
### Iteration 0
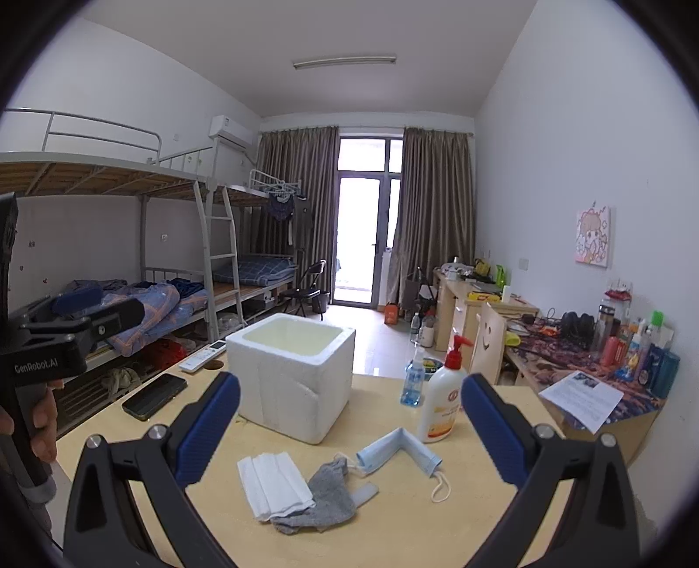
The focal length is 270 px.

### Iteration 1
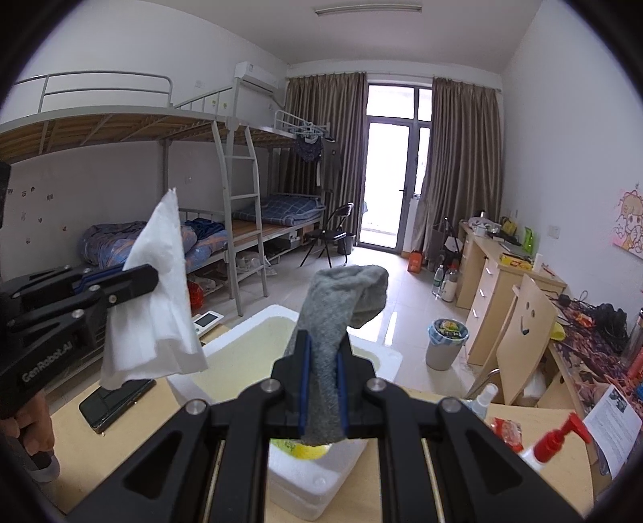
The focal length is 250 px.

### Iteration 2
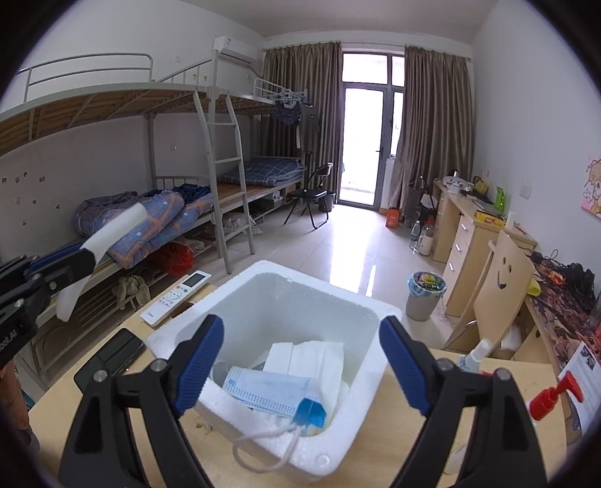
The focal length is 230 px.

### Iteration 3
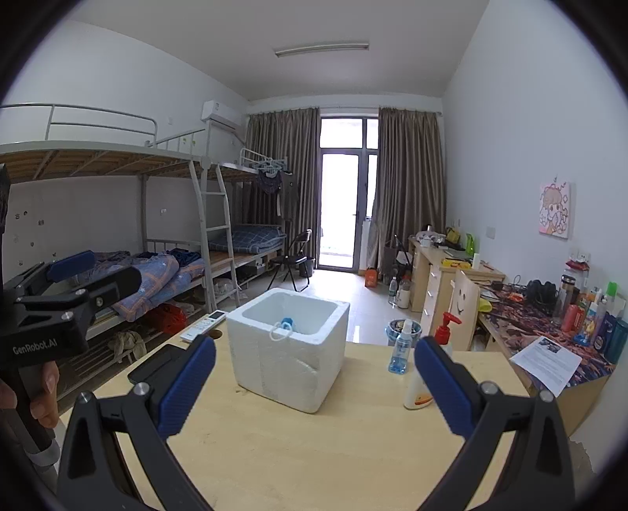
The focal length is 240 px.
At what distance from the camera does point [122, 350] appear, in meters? 1.235 m
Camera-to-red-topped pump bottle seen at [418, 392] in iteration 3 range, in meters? 0.360 m
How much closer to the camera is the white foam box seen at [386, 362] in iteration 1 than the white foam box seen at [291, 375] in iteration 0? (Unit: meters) 0.140 m
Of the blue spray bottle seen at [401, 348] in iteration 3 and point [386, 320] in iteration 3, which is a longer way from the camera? Point [386, 320] in iteration 3
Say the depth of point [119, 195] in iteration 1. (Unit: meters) 1.597 m
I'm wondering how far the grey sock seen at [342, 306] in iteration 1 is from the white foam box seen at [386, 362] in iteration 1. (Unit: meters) 0.153 m
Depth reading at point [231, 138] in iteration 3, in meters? 3.446 m
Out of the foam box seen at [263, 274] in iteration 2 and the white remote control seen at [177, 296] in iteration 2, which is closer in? The foam box
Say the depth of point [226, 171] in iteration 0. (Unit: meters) 3.184 m
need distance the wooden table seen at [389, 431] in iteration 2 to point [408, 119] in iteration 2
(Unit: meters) 3.464 m
